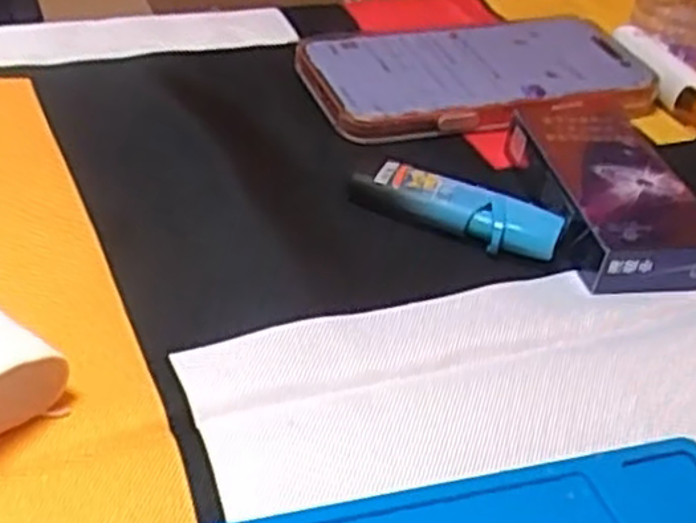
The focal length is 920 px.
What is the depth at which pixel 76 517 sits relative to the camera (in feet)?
0.777

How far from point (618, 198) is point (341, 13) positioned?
0.214m

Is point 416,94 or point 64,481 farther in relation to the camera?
point 416,94

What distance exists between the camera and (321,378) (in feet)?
0.953

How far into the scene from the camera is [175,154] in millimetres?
383

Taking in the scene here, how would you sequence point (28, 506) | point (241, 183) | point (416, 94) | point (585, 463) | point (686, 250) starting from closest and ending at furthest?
point (28, 506) < point (585, 463) < point (686, 250) < point (241, 183) < point (416, 94)

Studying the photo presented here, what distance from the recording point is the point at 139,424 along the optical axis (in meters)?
0.265

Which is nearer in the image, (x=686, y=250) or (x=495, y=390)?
(x=495, y=390)

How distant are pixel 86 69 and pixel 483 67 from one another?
0.188 meters

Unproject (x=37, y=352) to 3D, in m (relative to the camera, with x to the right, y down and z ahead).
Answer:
(-0.086, 0.025, 0.252)

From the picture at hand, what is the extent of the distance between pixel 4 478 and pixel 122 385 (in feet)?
0.150

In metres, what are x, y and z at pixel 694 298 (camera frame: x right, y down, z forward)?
(0.128, 0.014, 0.345)

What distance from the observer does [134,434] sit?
0.262 meters

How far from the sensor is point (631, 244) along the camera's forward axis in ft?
1.095

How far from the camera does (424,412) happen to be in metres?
0.292

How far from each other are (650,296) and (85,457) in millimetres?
210

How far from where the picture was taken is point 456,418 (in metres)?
0.293

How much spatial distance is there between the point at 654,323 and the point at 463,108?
0.135 meters

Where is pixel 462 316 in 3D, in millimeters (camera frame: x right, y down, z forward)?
(40, 19, 323)

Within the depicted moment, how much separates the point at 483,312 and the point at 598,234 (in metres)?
0.053

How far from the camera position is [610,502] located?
0.259 metres

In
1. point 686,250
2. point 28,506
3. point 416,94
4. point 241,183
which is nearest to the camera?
point 28,506

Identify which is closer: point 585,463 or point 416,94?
point 585,463
